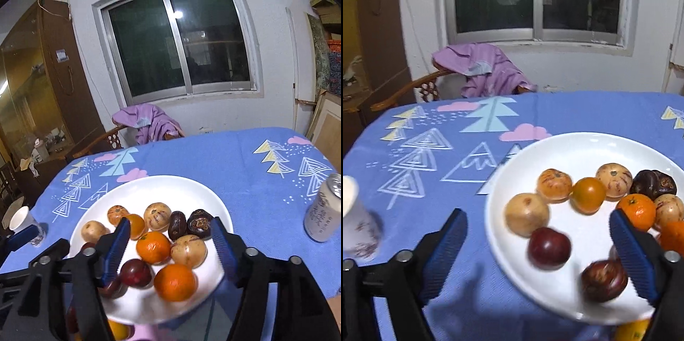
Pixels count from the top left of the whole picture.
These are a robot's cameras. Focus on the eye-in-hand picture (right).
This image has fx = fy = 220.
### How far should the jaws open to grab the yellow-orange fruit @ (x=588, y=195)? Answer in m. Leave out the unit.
0.037

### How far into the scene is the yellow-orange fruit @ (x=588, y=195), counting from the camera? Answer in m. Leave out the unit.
0.224

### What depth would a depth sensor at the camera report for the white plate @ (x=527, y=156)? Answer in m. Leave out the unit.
0.280

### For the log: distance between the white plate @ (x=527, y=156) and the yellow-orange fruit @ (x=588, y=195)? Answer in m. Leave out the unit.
0.096

